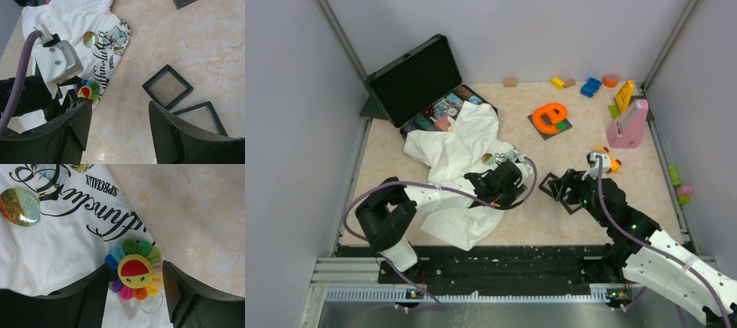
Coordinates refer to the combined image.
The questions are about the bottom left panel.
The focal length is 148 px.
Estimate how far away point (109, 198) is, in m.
0.154
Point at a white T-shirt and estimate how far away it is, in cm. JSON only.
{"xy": [42, 249], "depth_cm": 18.0}
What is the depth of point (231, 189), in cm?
14.7
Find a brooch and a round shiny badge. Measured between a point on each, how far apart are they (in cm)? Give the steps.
Brooch: pixel (135, 268), depth ≈ 16.0 cm
Round shiny badge: pixel (19, 206), depth ≈ 16.6 cm
Offset across the image ≈ 15.0 cm
Depth offset = 16.6 − 16.0 = 0.6 cm
Straight-line distance = √(offset across the image² + depth offset²) = √(15.0² + 0.6²) = 15.0 cm
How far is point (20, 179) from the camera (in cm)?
16.0
